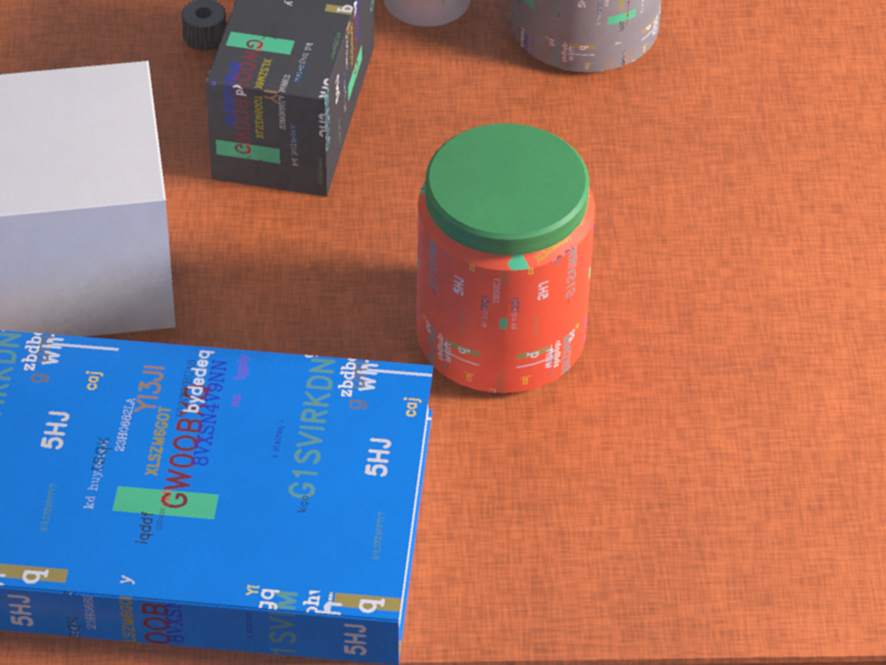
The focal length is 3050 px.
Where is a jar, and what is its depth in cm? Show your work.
Pixel: (504, 258)
Endpoints: (504, 392), (506, 123)
Span in the image = √((506 - 504)² + (392 - 123)²) = 269 px
Physical span ≈ 13.9 cm
Depth = focal length · physical span / span in the image = 3050 · 13.9 / 269 = 157.6 cm
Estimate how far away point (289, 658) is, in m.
1.463
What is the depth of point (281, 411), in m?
1.522
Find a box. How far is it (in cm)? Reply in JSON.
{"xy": [286, 90], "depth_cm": 162.0}
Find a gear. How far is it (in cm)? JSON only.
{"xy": [203, 24], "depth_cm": 173.7}
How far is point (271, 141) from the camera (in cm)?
164.8
